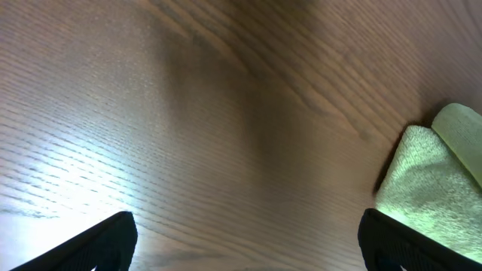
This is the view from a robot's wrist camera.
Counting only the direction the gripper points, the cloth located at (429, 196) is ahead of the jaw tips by 14 cm.
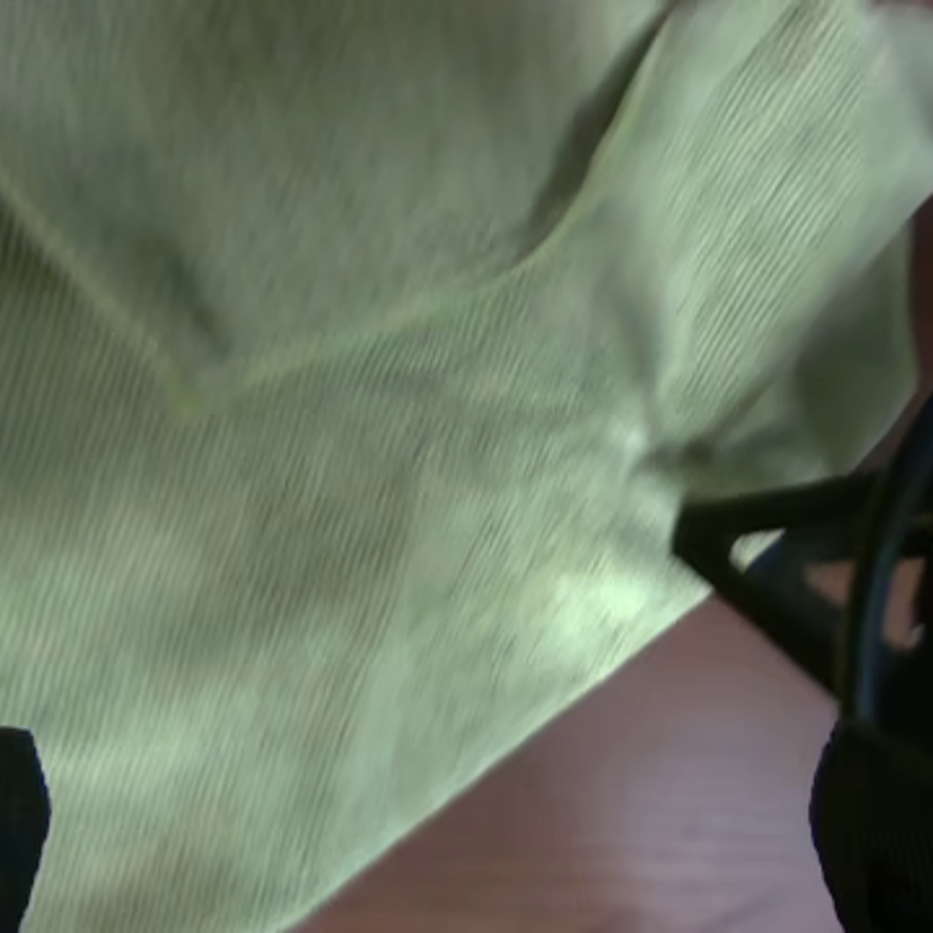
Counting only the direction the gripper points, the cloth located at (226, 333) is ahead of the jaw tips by 10 cm.
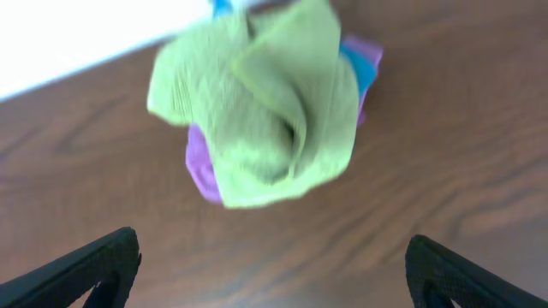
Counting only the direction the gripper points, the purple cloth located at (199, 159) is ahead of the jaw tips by 19 cm.
